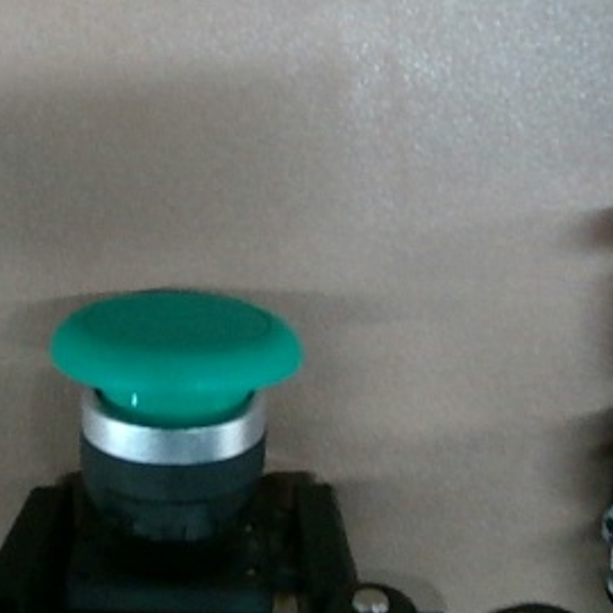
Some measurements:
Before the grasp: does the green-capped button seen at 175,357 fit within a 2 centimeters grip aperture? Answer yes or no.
no
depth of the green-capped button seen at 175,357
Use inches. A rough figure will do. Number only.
5
